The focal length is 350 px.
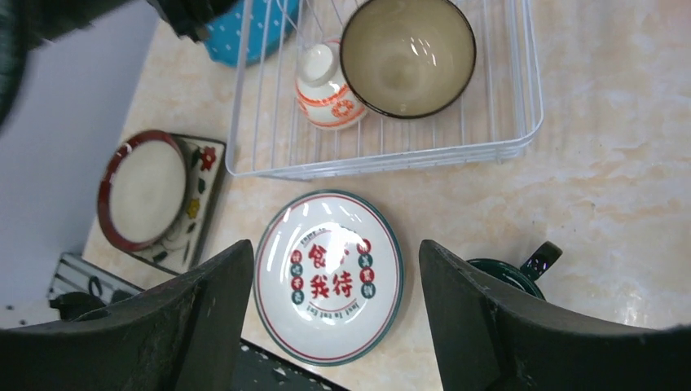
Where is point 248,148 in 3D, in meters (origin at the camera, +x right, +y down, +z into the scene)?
(-0.149, -0.075, 0.535)

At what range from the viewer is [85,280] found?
0.647 meters

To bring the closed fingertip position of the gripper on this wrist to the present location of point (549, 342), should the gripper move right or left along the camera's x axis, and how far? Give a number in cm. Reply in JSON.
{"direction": "right", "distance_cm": 3.7}

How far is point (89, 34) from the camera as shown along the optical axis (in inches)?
26.73

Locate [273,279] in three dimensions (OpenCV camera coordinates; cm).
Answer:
(-9.4, 10.6, 45.6)

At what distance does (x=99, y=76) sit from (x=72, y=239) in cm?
33.8

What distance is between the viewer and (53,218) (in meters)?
0.678

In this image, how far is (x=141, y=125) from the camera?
67.5 cm

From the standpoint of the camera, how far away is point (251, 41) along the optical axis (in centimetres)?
56.9

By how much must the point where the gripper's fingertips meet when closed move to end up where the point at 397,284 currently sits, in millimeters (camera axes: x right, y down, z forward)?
(58, 70, 220)

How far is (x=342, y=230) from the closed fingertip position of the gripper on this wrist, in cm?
28.0

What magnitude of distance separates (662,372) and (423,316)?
1.144 ft

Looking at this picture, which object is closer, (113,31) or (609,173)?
(609,173)

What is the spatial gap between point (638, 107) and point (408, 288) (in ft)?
0.922

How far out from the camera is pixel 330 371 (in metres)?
0.404

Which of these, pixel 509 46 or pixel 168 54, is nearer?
pixel 509 46

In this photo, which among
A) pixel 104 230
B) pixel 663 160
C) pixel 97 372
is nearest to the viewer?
pixel 97 372

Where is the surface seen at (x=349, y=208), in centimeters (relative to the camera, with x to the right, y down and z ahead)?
(0.5, 1.2, 41.9)

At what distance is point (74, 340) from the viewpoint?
0.049m

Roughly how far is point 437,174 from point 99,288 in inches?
24.41

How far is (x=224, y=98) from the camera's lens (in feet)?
1.914

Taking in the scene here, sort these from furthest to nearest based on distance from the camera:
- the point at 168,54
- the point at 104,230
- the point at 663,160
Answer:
the point at 168,54
the point at 104,230
the point at 663,160

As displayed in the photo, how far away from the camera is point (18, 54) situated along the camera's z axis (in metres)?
0.164

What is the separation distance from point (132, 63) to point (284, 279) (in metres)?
0.630

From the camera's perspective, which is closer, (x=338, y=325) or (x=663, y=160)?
(x=663, y=160)

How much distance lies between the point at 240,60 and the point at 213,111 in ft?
0.642

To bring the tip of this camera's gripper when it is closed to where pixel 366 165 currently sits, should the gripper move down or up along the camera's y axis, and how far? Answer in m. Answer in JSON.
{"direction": "up", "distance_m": 0.057}
